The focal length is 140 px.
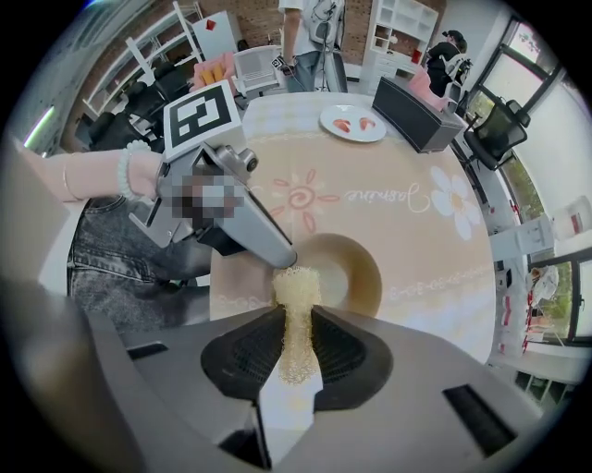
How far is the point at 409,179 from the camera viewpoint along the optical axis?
224mm

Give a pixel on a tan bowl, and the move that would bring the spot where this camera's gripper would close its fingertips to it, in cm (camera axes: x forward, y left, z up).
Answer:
[344, 271], offset (7.6, -7.1, 0.9)

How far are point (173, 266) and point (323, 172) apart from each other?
18.04 inches

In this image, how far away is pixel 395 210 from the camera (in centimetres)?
21.0

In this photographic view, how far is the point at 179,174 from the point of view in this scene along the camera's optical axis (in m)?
0.09

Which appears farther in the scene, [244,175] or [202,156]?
[244,175]

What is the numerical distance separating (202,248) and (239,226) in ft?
1.06

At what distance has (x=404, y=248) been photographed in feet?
0.64

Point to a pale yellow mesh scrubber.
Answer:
(297,310)

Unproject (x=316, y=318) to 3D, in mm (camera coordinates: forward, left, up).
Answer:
(98, -15, -61)

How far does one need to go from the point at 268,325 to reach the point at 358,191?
233mm

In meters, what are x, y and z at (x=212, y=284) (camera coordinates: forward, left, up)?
(0.201, 0.139, -0.074)

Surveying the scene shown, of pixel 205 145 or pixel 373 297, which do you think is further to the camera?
pixel 373 297

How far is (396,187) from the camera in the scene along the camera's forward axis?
8.70 inches

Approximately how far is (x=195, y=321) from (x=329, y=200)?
0.46m

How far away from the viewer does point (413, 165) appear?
23.2cm

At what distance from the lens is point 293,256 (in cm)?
13.5

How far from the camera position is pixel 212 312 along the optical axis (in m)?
0.19

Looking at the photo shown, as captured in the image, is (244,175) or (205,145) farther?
(244,175)
